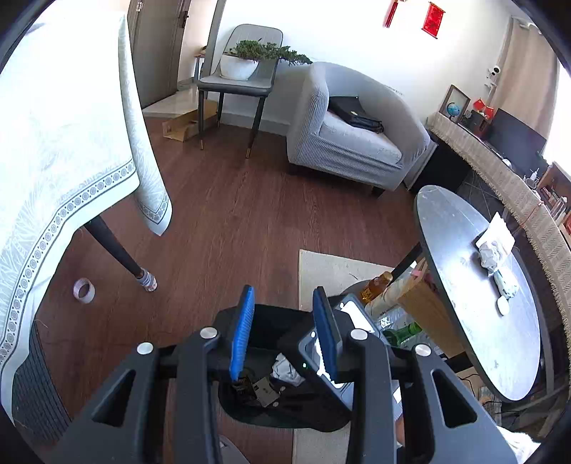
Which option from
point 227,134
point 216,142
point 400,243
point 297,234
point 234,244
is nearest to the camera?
point 234,244

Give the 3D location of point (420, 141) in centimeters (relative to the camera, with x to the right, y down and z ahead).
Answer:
(71.5, -49.7, 90.7)

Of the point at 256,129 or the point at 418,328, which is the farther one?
the point at 256,129

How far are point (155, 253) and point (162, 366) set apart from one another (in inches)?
30.06

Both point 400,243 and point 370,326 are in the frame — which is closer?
point 370,326

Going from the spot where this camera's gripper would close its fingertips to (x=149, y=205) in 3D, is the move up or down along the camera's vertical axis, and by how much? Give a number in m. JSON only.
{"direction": "up", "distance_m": 0.094}

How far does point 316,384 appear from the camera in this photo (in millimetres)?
136

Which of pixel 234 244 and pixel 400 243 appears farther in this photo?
pixel 400 243

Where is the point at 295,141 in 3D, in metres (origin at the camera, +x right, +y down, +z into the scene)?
(0.060, -0.470, 1.020)

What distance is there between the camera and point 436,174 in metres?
1.369

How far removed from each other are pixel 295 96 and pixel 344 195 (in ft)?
2.657

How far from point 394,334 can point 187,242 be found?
73.4 centimetres

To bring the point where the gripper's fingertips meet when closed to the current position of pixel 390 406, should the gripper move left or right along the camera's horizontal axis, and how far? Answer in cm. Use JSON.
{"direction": "right", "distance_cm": 3.0}

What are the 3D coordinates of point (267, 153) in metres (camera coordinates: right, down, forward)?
(-0.103, -0.529, 1.331)

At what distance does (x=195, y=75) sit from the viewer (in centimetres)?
229.8

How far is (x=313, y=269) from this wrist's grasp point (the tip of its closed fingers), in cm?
71.0

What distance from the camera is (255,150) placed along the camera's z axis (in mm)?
1322

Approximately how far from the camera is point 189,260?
72.0cm

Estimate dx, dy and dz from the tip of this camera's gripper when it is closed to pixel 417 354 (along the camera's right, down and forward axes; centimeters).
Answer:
(5.0, 0.9, -6.9)

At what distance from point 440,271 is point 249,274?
625mm

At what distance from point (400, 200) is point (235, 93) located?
128.7 centimetres

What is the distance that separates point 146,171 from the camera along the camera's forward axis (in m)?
0.312

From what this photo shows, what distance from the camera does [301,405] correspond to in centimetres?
16.6

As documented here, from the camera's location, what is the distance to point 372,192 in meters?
1.326

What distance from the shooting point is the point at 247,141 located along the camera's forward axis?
139.5 centimetres

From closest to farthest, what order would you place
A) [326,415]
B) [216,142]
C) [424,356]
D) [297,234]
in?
[424,356], [326,415], [297,234], [216,142]

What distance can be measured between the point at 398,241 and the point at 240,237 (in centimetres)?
82.4
